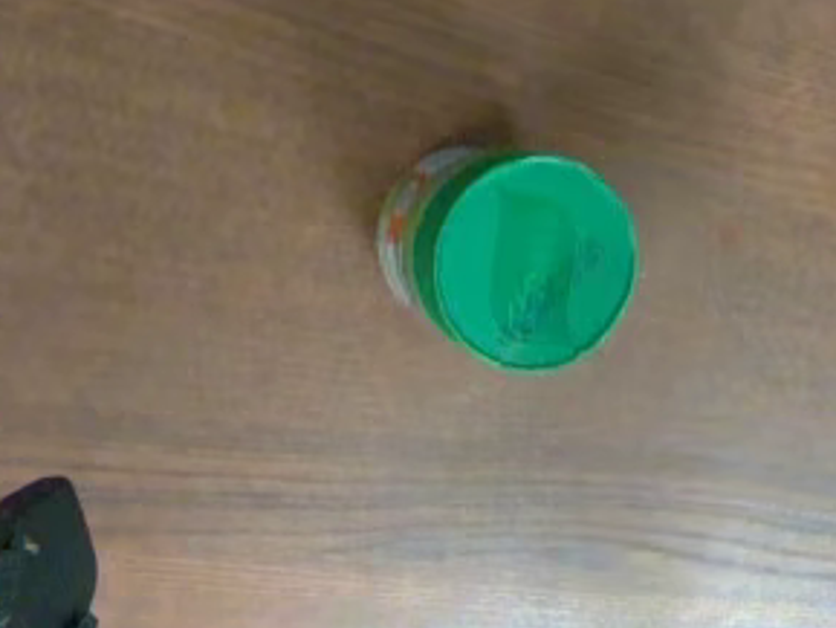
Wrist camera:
Input: Would a 3 centimetres slot accommodate the green lid at (x=533, y=261) widthwise? Format: JSON
Output: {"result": false}
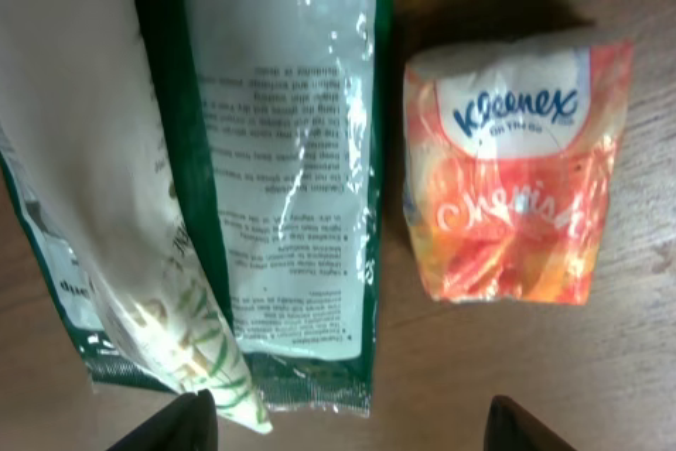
Input: Would a 2.3 centimetres slot accommodate the orange Kleenex pack at (x=511, y=178) widthwise? Format: JSON
Output: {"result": false}
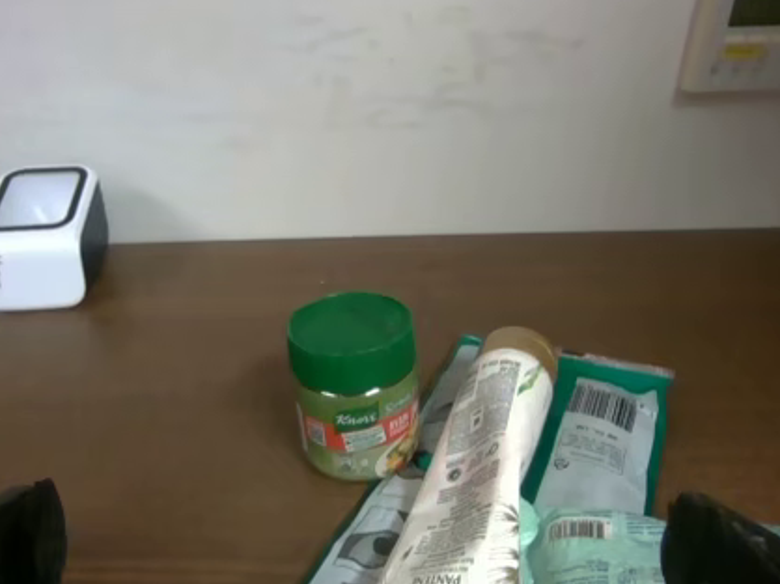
Input: Would a 11 centimetres slot accommodate the jar at (x=353, y=407) widthwise? Format: JSON
Output: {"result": true}
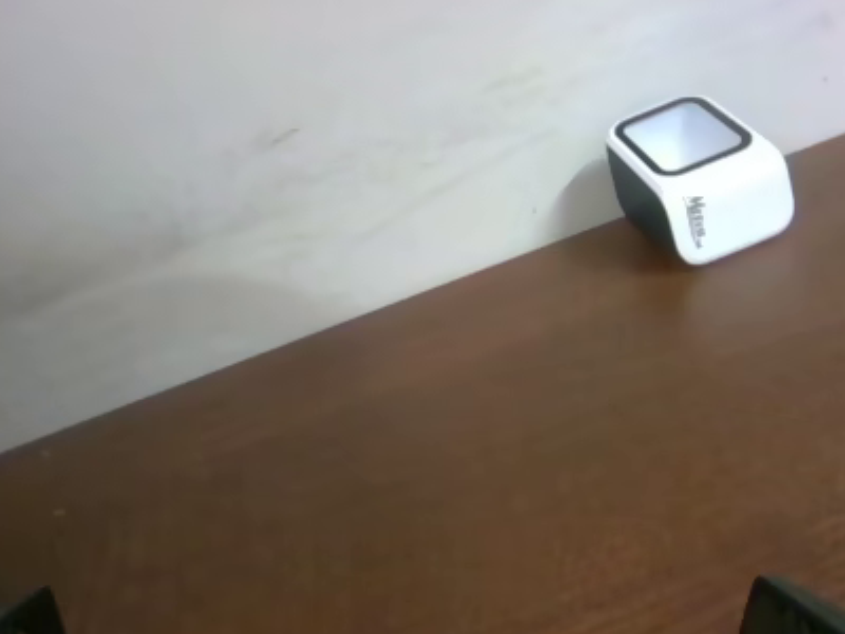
Input: Would a 5.8 centimetres slot accommodate the scanner at (x=700, y=178) widthwise? Format: JSON
Output: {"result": false}
